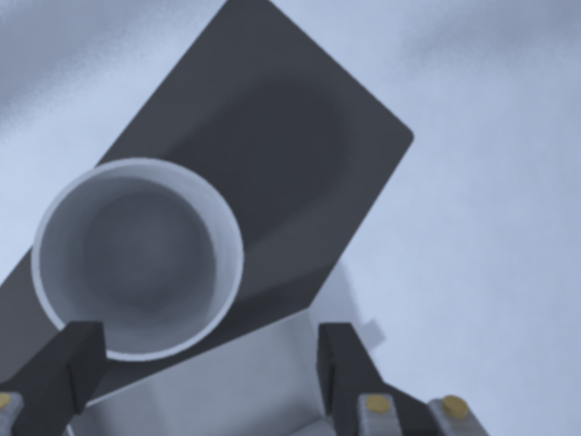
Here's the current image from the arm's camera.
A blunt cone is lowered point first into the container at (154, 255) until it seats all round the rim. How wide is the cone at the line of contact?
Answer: 4 inches.
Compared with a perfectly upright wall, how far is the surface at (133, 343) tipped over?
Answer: 0°.
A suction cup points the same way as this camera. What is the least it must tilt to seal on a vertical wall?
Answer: 69°.
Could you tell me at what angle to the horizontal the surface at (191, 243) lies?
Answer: 0°.
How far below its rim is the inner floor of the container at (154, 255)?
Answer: 6 inches.
